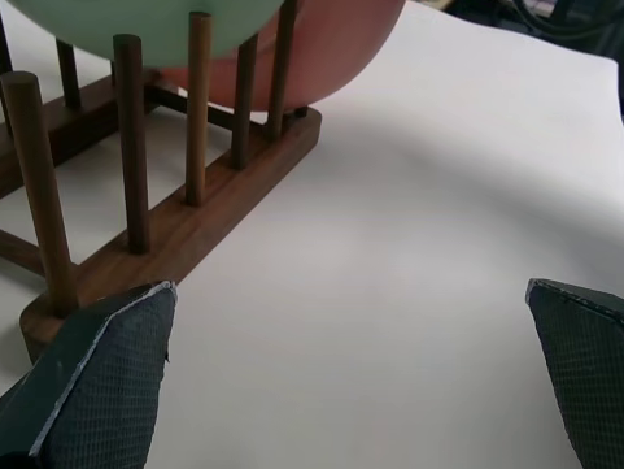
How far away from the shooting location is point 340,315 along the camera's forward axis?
0.692 feet

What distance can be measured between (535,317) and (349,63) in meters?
0.195

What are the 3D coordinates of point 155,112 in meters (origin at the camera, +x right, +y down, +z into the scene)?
(-0.096, -0.075, 0.315)

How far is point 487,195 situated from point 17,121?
0.835 ft

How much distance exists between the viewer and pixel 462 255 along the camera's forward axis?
0.843 ft

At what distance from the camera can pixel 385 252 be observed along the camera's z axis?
0.248 meters

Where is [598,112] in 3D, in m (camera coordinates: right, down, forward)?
(0.252, -0.108, 0.455)

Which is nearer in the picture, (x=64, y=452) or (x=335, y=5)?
(x=64, y=452)

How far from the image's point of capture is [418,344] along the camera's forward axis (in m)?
0.205

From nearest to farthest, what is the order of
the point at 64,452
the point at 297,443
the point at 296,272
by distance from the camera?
the point at 64,452, the point at 297,443, the point at 296,272

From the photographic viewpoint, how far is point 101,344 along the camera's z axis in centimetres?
7.0

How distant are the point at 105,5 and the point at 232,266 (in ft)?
0.373

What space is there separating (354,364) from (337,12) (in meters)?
0.160

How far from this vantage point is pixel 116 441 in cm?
7.2

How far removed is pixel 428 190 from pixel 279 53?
0.116 metres

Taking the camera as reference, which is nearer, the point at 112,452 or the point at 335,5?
the point at 112,452

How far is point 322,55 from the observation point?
25.6 cm

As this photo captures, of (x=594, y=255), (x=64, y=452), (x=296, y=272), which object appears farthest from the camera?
(x=594, y=255)

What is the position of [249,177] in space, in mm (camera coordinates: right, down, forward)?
(-30, -28, 248)

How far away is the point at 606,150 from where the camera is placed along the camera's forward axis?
395mm

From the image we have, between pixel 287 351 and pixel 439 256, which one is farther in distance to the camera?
pixel 439 256

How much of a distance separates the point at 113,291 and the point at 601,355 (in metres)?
0.150

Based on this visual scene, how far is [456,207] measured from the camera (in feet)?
0.955
